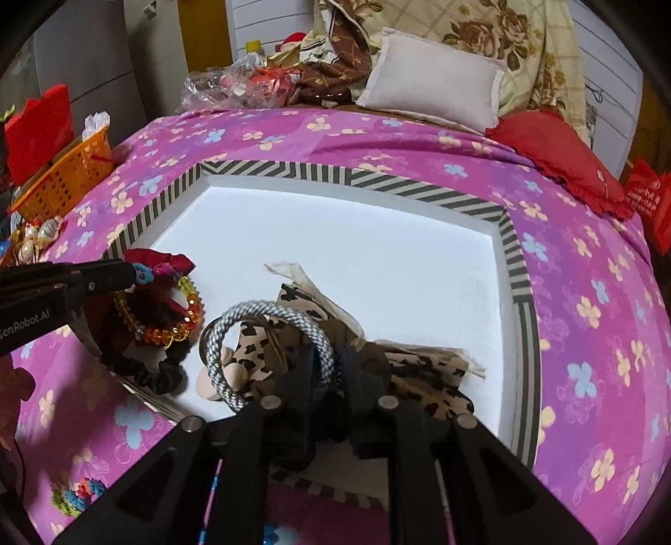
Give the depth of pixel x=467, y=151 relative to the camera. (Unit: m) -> Pixel x=467, y=151 sits about 0.312 metres away.
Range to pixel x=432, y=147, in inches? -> That's 12.3 inches.
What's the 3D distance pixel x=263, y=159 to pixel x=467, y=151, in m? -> 0.304 metres
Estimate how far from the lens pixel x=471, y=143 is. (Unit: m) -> Approximately 0.305 metres.
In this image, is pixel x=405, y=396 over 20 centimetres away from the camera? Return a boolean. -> false
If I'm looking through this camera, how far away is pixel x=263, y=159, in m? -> Maybe 0.287 metres.
